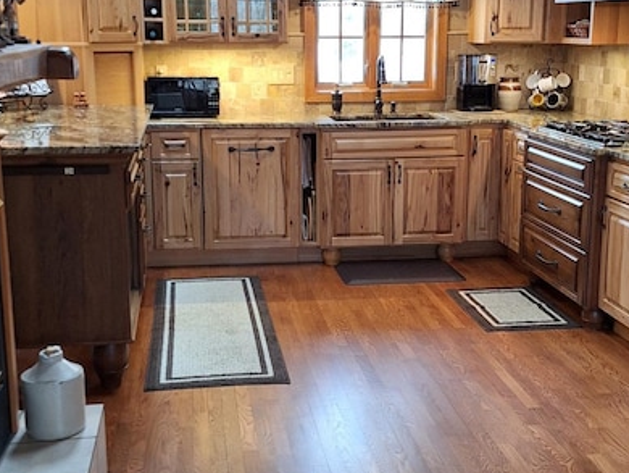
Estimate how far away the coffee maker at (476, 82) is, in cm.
603.9
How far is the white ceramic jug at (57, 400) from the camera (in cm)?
260.0
